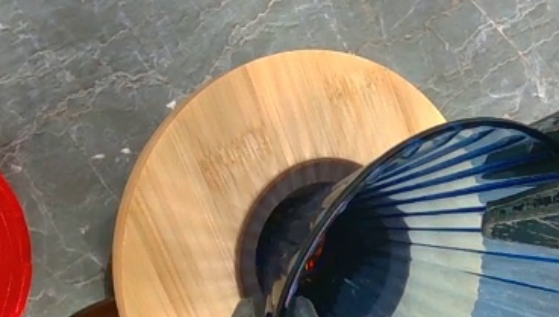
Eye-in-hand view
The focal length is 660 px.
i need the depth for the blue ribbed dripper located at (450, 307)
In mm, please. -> 193 mm
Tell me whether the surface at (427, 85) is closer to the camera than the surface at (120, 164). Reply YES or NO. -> NO
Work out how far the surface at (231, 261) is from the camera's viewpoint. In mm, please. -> 177 mm
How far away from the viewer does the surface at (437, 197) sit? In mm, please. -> 175 mm
